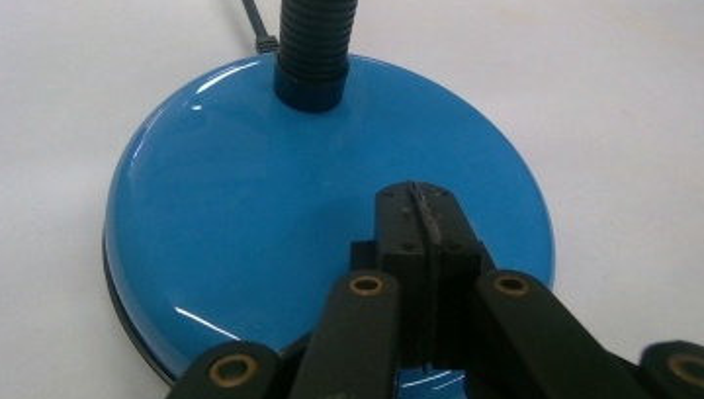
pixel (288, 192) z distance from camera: 12.3 centimeters
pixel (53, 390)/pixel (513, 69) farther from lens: Pixel (513, 69)
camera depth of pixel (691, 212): 18.9 centimeters
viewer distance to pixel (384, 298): 6.8 centimeters
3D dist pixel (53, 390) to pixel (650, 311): 18.8 centimeters
